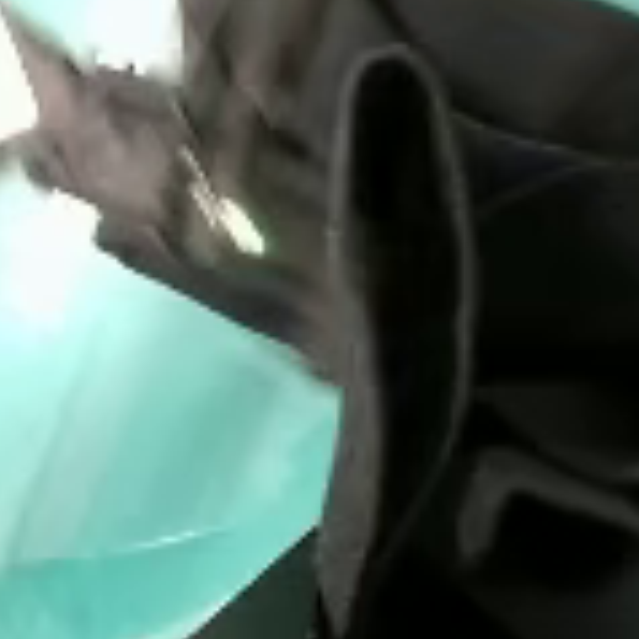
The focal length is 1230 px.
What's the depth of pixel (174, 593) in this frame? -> 61.1 centimetres
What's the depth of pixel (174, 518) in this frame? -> 61.0 centimetres
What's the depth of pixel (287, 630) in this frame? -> 13.0 centimetres
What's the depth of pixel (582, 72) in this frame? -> 46.3 centimetres
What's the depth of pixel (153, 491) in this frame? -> 61.8 centimetres
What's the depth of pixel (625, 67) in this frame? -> 46.1 centimetres
